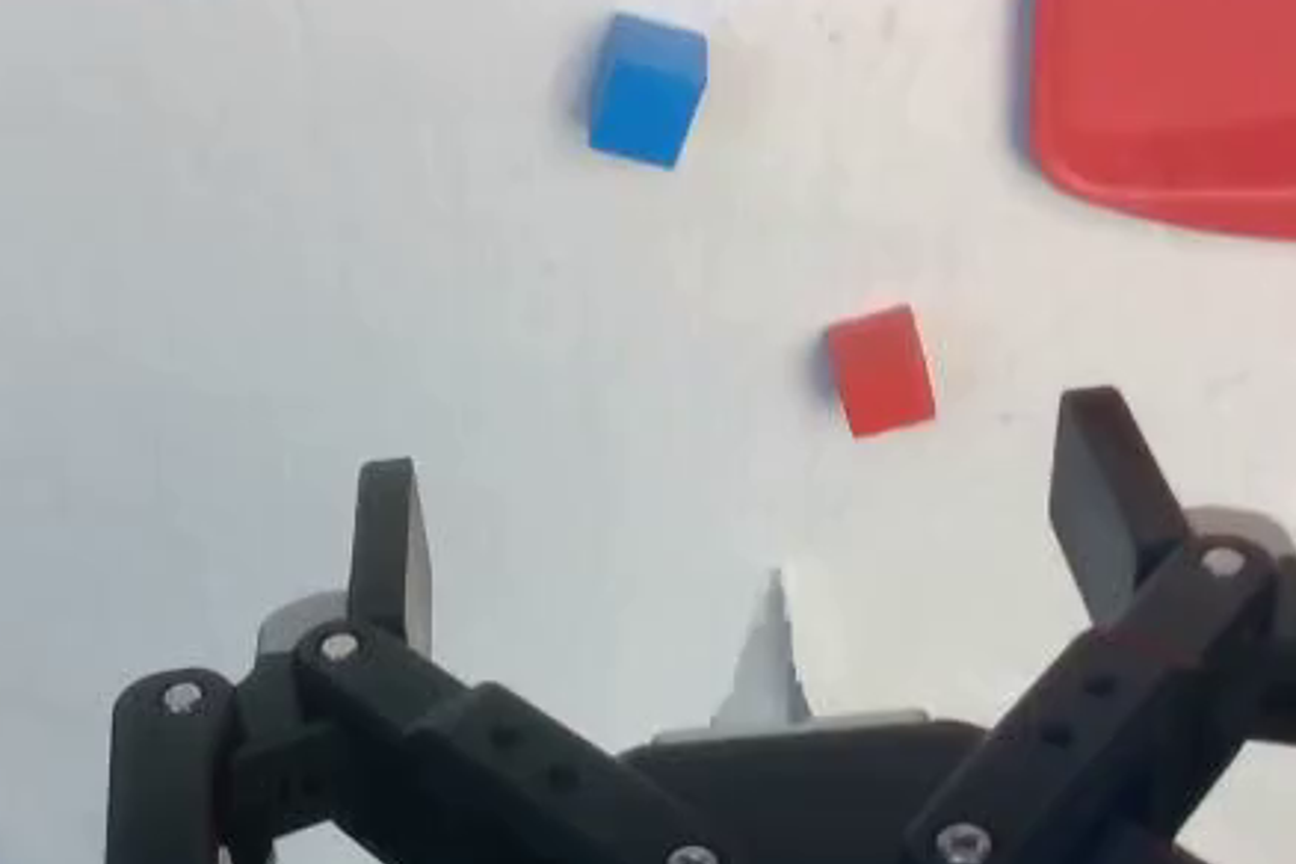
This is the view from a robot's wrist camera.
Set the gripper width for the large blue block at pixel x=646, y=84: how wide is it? 1.2 inches.
